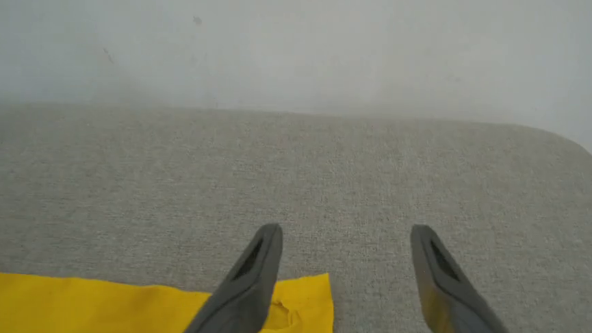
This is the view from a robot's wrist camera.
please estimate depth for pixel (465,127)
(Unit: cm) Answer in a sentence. The distance from the camera to pixel (465,127) is 33.2 centimetres.
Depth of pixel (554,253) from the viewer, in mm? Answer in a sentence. Relative to the camera, pixel (554,253) sits at a depth of 207 millimetres.
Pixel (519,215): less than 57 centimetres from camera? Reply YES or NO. YES.
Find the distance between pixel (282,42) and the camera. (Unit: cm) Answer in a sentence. Pixel (282,42) sits 41.7 centimetres from the camera.
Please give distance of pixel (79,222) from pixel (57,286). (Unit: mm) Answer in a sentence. The segment joining pixel (79,222) and pixel (57,286) has a length of 50 millimetres.
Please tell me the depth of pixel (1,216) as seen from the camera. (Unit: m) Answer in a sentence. The depth of pixel (1,216) is 0.245 metres.
